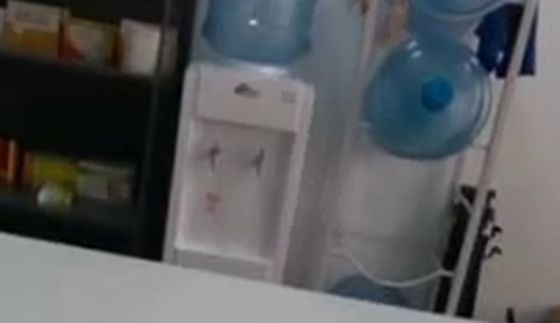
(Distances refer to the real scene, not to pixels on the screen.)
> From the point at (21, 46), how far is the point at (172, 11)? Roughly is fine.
0.45 metres.
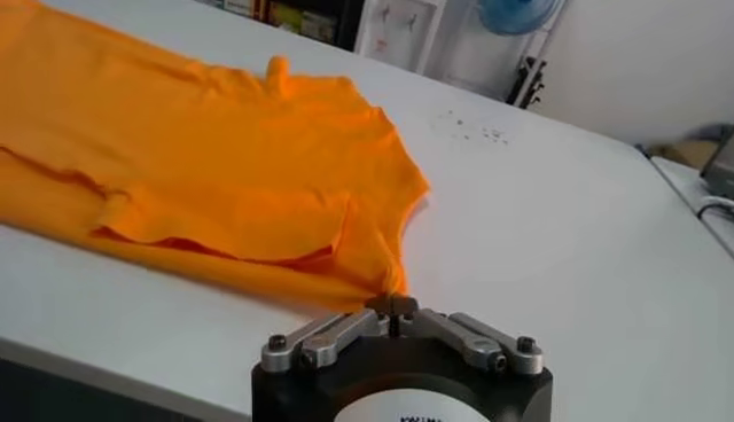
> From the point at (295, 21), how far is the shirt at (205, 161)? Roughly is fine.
1.67 metres.
